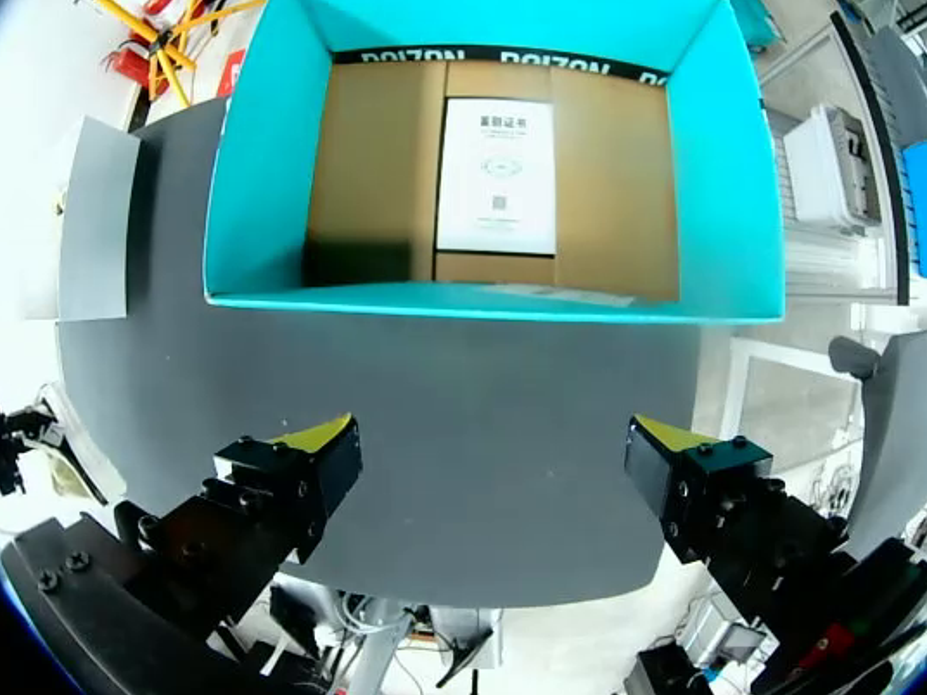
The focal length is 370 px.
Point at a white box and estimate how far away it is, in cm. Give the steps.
Location: (497, 201)
Edge pixels: (442, 173), (555, 178)
Size in the image = √((555 − 442)² + (178 − 173)²) = 113 px
True size ≈ 11.1 cm
Distance = focal length × true size ÷ size in the image = 370 × 11.1 ÷ 113 = 36.3 cm
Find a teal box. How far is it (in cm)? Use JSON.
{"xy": [369, 7], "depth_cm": 24.8}
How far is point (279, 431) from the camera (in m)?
0.348
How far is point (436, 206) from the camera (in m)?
0.345
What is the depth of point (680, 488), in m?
0.078
